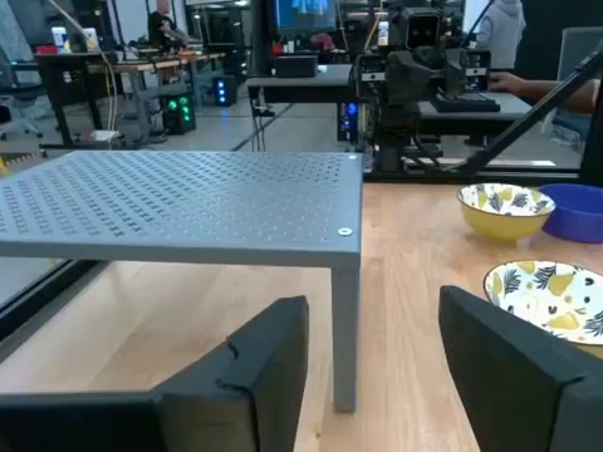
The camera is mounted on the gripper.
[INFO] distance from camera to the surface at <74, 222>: 29.2 centimeters
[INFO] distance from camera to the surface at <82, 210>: 31.4 centimeters
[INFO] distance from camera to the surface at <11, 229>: 28.6 centimeters
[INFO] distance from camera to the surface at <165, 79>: 425.6 centimeters
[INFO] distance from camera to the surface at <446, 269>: 48.0 centimeters
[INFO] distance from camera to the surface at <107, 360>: 37.1 centimeters
